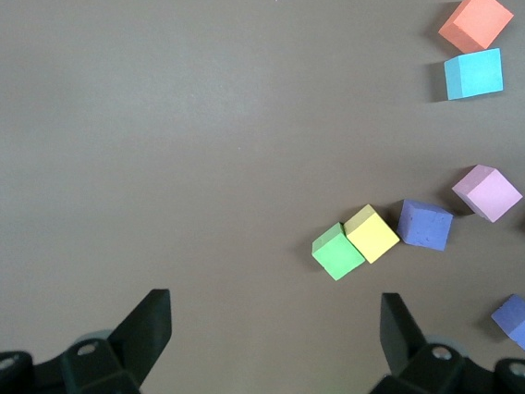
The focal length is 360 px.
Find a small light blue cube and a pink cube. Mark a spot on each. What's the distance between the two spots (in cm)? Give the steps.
Small light blue cube: at (473, 74), depth: about 52.0 cm
Pink cube: at (487, 192), depth: about 54.2 cm
Offset across the image: about 17.7 cm
Depth offset = 54.2 - 52.0 = 2.2 cm
Straight-line distance = sqrt(offset across the image^2 + depth offset^2) = sqrt(17.7^2 + 2.2^2) = 17.8 cm
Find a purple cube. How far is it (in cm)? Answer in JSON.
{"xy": [516, 317], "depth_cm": 58.7}
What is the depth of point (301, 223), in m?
0.620
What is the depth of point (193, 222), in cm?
62.6
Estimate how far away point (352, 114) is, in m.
0.589
